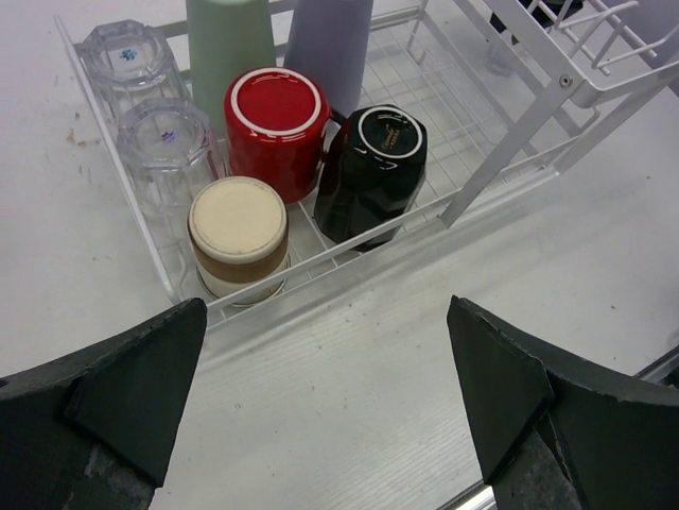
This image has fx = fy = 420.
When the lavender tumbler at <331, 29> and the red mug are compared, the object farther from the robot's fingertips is the lavender tumbler.
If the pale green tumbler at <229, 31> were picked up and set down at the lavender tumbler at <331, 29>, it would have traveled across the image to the right.
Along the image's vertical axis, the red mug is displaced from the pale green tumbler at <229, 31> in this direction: down.
